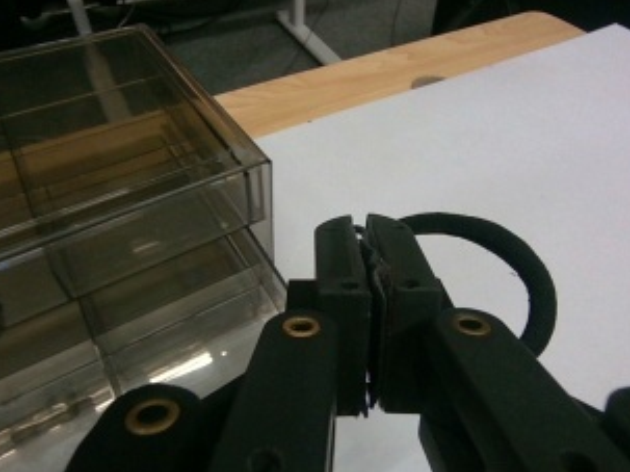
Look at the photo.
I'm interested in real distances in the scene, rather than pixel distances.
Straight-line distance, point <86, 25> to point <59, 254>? 1564mm.
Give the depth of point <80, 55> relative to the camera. 228mm.
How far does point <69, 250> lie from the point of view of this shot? 147mm.
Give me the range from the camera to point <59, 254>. 146mm.
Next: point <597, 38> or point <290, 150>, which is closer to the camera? Point <290, 150>.
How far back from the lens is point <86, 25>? 1412mm.
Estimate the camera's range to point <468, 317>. 77mm.
